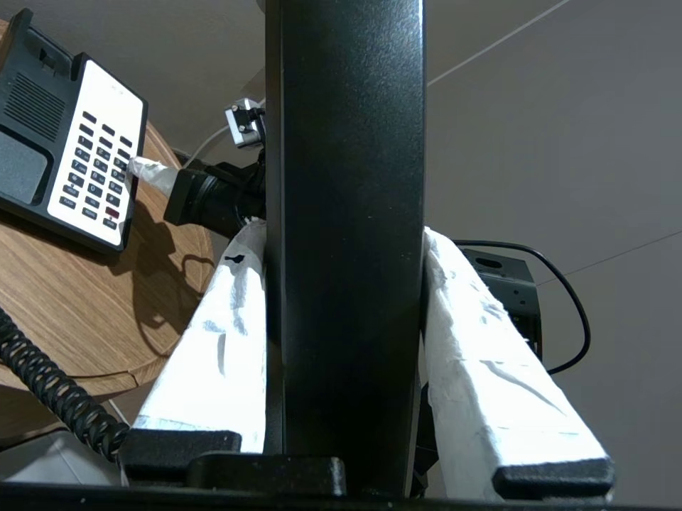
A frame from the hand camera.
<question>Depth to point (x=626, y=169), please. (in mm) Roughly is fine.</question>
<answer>About 927 mm.</answer>
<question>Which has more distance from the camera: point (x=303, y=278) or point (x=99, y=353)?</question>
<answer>Point (x=99, y=353).</answer>
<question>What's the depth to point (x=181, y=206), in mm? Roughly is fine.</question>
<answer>About 427 mm.</answer>
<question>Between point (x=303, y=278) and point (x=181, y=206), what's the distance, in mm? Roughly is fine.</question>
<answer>About 345 mm.</answer>
